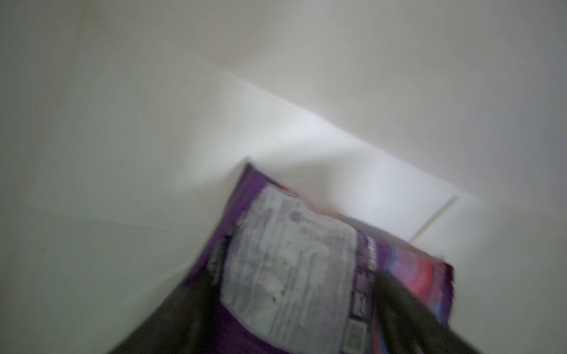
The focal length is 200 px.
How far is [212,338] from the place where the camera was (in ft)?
0.273

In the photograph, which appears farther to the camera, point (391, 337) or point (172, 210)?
point (172, 210)

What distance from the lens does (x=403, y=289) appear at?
0.079 m

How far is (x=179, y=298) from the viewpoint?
0.244 ft

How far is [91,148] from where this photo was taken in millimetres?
97

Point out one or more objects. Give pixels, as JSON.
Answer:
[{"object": "purple packet", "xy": [291, 260]}]

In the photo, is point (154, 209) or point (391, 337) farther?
point (154, 209)

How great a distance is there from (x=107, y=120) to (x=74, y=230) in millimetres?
51

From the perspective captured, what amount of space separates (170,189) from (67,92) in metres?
0.065

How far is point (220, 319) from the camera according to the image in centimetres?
8.6

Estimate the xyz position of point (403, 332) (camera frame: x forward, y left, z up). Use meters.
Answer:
(0.077, -0.045, -0.059)

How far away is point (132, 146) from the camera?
103 millimetres

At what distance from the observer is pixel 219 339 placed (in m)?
0.084

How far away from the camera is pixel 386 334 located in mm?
86

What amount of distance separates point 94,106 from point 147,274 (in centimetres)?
8.3

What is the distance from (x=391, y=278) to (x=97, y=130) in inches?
6.11

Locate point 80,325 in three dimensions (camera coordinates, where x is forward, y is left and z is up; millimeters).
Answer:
(85, 90, -62)
